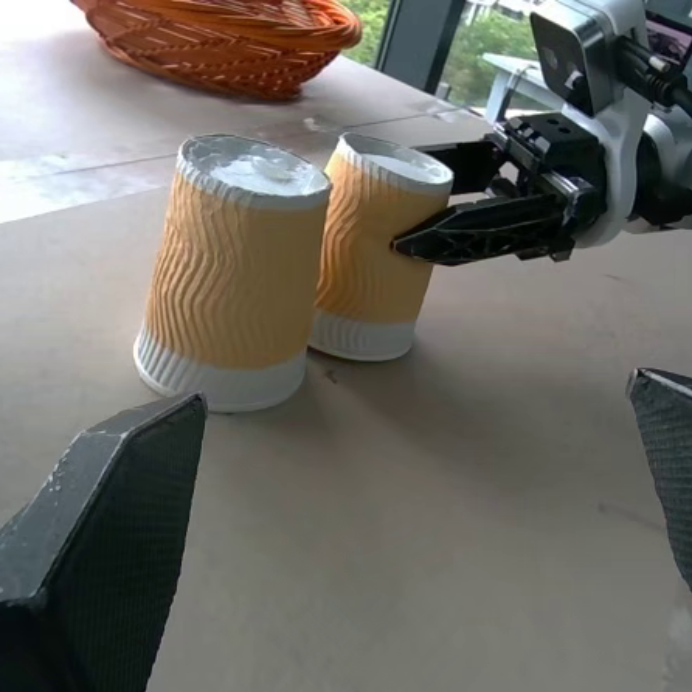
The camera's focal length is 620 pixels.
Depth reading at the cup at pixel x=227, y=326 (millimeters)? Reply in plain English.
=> 215 mm, roughly.
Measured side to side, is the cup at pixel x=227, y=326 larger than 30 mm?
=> yes
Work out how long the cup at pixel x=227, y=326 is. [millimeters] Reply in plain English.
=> About 97 mm, I think.
